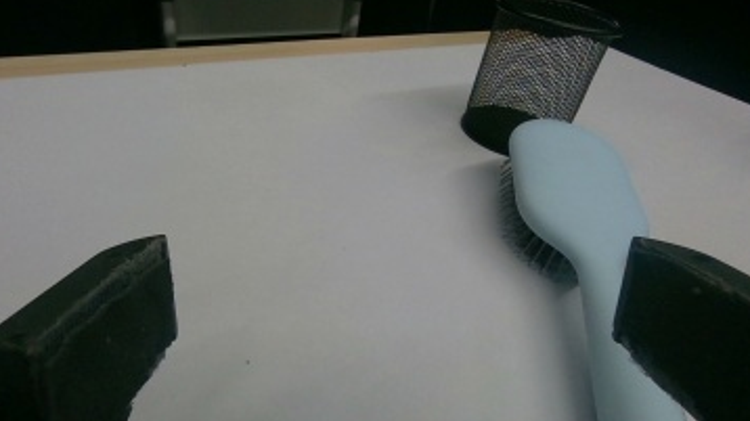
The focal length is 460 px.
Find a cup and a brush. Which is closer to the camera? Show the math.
Cup: pixel (552, 36), depth ≈ 29.4 cm
Brush: pixel (570, 195), depth ≈ 24.1 cm
Compare the depths: 24.1 < 29.4
Closer to the camera: brush
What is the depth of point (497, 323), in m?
0.218
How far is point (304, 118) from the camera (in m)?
0.347
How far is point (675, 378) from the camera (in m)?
0.077
